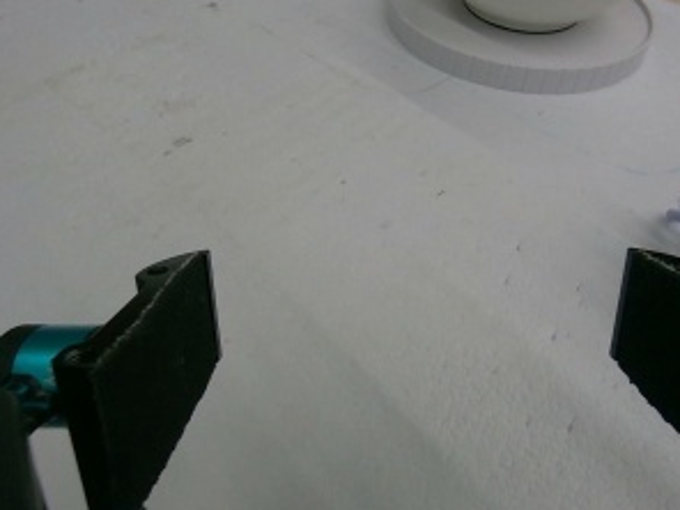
point (460,336) distance from viewpoint = 0.178 m.
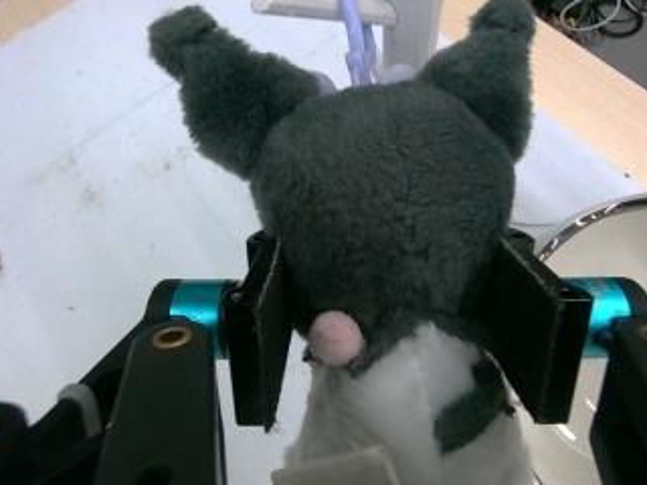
point (27,403) distance from viewpoint = 0.246 m.
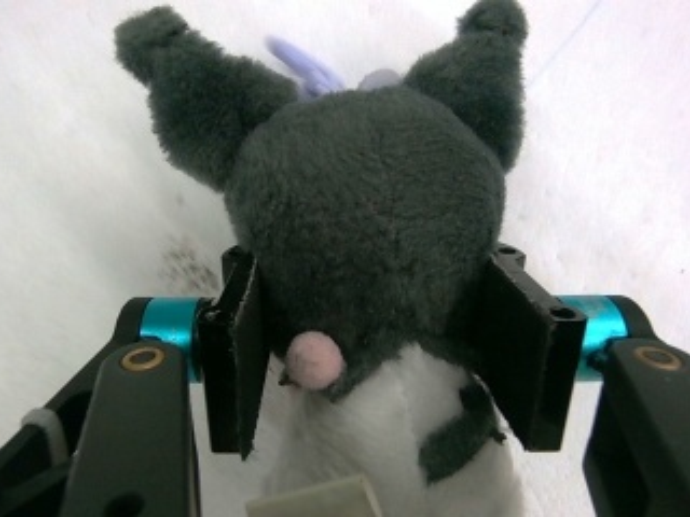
point (59,408) distance from viewpoint = 0.065 m.
